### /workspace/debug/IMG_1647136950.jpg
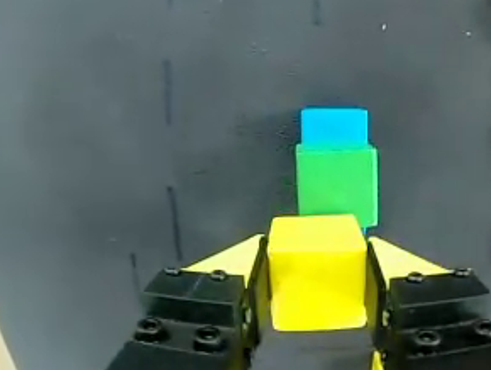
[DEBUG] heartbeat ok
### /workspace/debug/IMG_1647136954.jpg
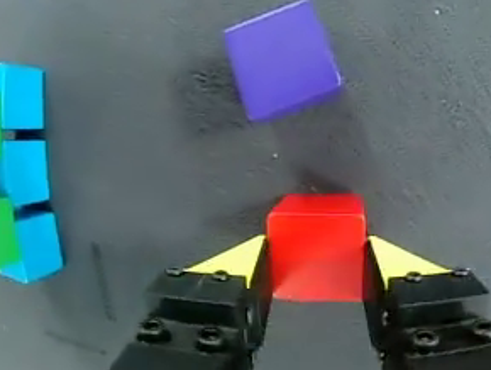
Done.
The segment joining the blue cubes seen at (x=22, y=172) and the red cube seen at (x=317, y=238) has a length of 14 cm.
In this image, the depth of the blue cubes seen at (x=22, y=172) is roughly 15 cm.
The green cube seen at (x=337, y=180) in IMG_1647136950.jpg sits 13 cm from the camera.
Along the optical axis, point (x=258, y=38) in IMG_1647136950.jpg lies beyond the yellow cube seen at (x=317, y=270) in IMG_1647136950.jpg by 7 cm.
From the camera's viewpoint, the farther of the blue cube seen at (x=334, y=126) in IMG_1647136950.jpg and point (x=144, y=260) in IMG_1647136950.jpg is point (x=144, y=260) in IMG_1647136950.jpg.
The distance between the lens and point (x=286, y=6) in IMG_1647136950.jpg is 17 cm.
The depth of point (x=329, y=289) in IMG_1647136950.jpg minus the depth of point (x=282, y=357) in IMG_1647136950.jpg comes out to -11 cm.
